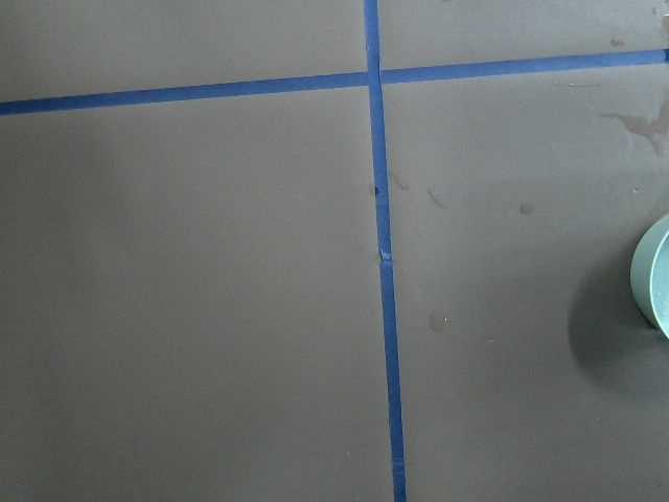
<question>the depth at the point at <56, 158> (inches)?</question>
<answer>Looks like 14.6 in.</answer>
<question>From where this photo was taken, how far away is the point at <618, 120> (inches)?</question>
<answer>Roughly 14.0 in.</answer>
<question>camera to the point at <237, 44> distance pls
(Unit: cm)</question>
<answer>It's 35.9 cm away.</answer>
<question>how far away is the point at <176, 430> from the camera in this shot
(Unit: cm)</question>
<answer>Somewhere near 38.8 cm.</answer>
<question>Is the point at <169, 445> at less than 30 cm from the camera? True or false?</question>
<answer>false</answer>
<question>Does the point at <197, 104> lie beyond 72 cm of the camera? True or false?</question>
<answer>false</answer>
